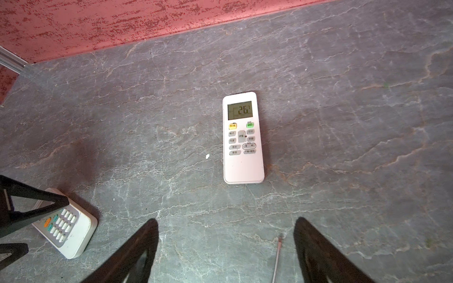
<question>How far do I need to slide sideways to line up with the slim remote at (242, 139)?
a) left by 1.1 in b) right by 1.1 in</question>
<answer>b</answer>
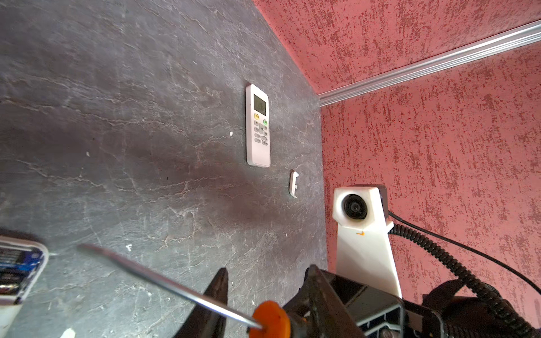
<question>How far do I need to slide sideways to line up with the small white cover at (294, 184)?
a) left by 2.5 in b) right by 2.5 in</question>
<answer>b</answer>
